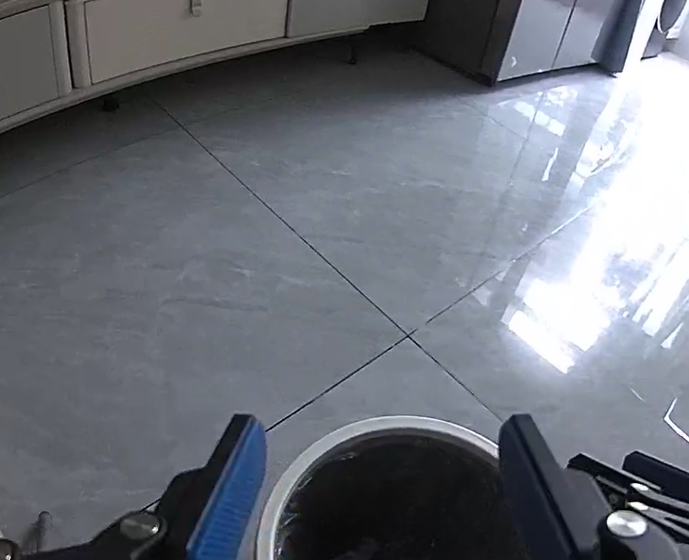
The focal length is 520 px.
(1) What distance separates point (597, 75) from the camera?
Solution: 2.009 metres
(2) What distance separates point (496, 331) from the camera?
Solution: 0.889 metres
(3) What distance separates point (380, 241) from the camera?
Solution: 1.011 metres
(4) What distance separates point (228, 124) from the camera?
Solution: 1.240 metres
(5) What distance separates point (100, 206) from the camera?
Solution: 0.979 metres
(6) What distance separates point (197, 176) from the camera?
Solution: 1.082 metres
